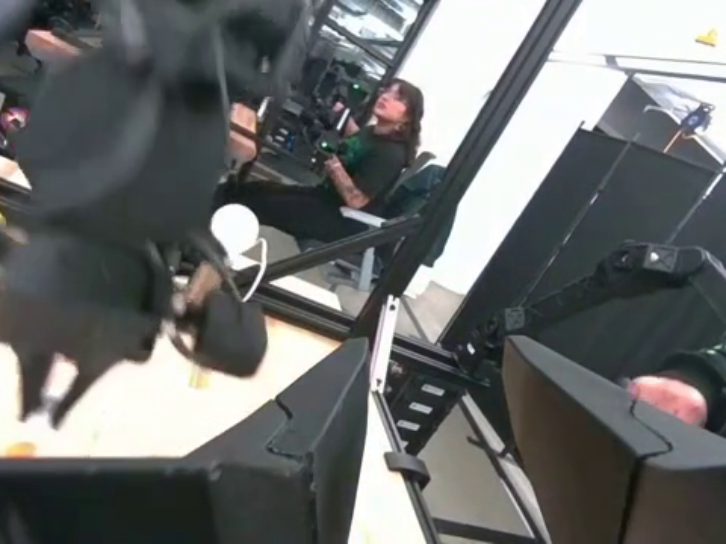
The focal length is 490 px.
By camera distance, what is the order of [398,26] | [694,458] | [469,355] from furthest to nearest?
[398,26]
[469,355]
[694,458]

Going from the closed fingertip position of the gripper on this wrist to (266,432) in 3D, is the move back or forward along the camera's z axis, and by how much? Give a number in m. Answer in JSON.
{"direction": "back", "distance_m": 0.044}

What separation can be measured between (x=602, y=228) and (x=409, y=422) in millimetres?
1978

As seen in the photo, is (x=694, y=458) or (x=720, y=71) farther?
(x=720, y=71)

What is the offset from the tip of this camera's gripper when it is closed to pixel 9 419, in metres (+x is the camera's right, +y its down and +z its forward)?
(-0.285, 0.092, 0.278)

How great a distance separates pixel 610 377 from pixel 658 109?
233.7 cm

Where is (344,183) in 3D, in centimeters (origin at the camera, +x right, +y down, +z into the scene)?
(-8.2, -40.2, 225.0)

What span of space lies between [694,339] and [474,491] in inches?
46.11

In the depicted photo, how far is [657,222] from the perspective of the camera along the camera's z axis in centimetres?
211.7

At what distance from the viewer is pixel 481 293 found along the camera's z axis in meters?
3.194

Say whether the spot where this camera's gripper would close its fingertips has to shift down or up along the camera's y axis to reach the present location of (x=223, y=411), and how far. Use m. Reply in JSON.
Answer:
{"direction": "down", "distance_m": 0.124}

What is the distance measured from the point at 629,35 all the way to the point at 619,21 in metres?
0.190

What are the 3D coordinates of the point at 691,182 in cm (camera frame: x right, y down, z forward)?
(143.7, -39.4, 203.5)

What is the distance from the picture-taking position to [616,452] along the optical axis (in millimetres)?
61

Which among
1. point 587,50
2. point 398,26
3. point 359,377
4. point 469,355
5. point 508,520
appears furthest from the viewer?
point 398,26

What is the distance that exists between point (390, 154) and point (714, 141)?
258.4 cm

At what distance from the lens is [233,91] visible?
21.3 centimetres

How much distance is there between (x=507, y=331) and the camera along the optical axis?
863mm

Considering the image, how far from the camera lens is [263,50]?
232mm

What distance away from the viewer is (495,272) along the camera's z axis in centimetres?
314.2

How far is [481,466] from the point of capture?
2.465 meters

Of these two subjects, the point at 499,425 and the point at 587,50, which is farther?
the point at 587,50

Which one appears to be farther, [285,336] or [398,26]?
[398,26]

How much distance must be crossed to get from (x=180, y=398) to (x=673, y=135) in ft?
12.875

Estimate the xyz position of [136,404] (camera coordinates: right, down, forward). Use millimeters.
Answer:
(-208, 122, 463)

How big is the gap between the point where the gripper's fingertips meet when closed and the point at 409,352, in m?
0.751

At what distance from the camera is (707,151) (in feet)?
10.762
